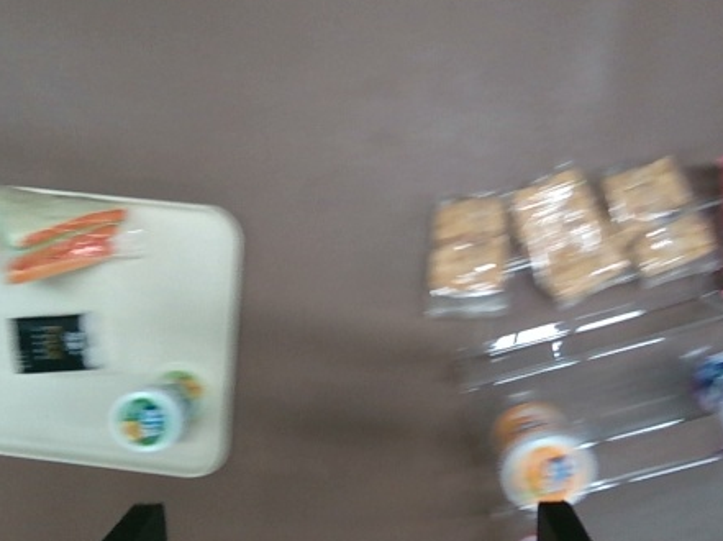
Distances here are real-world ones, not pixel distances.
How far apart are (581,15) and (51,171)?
1.694 feet

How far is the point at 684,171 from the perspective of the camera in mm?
564

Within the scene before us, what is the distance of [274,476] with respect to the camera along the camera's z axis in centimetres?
62.6

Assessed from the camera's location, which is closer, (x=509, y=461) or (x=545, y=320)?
(x=509, y=461)

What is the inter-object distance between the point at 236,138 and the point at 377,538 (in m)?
0.413

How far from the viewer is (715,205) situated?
0.556 metres

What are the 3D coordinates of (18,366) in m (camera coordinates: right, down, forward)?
(-0.338, 0.095, 0.638)

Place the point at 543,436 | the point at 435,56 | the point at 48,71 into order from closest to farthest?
1. the point at 543,436
2. the point at 435,56
3. the point at 48,71

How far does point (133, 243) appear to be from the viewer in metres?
0.619

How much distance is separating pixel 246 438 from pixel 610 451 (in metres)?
0.355

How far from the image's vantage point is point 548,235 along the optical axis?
0.548 metres

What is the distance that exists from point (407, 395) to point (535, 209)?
0.213 meters

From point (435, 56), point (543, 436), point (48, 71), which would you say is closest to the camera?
point (543, 436)

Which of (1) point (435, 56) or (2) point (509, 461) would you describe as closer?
(2) point (509, 461)

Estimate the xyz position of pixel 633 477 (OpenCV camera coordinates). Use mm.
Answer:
(263, 200, 587)

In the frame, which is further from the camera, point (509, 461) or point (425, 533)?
point (425, 533)

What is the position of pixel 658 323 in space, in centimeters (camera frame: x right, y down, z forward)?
(27.9, 5.0, 57.5)

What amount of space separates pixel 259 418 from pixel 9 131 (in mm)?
367

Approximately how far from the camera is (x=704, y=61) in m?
0.554

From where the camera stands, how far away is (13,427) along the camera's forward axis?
2.127 ft

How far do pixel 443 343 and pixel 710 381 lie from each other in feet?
0.761

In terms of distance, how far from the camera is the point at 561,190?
0.549 m

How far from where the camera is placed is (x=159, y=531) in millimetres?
138
